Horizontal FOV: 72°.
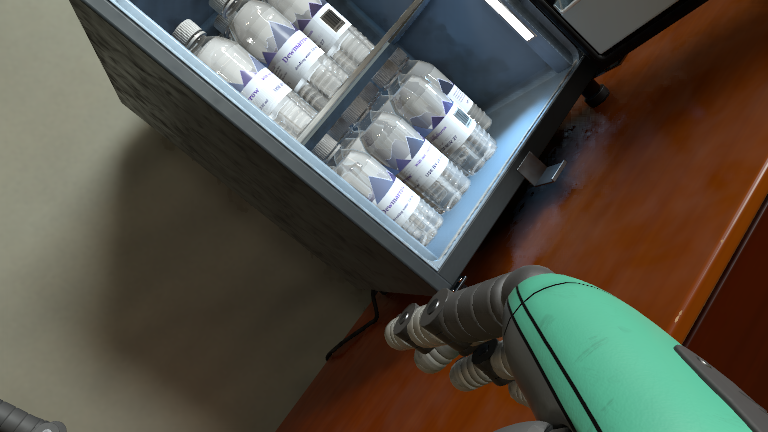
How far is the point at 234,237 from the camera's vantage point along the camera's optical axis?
0.865 metres

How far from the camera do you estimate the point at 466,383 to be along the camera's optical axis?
8.57 inches

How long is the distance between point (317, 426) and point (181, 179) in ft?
1.440

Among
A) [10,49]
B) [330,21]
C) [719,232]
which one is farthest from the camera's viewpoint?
[10,49]

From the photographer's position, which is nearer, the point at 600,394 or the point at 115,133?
the point at 600,394

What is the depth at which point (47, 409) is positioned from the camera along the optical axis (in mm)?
778

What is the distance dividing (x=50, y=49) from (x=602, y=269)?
0.838m

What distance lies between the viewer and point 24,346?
775mm

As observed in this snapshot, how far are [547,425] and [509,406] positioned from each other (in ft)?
1.033

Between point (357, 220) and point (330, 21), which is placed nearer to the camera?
point (357, 220)

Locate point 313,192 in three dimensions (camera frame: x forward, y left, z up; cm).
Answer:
(50.9, 6.8, 2.3)

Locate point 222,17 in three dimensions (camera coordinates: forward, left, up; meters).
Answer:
(0.637, 0.194, 0.238)

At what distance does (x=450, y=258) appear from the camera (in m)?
0.540

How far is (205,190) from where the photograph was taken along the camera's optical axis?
2.811ft

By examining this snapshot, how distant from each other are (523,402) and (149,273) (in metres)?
0.750

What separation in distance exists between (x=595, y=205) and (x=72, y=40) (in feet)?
2.603

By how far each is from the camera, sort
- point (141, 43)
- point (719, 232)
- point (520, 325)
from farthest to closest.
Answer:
point (141, 43) → point (719, 232) → point (520, 325)

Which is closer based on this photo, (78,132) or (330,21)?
(330,21)

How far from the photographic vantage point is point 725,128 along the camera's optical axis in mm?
403

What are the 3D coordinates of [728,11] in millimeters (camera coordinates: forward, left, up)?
(530, -344, 204)

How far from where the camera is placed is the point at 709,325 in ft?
1.060

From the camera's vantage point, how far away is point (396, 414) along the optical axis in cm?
52.5

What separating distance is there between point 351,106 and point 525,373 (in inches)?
20.48
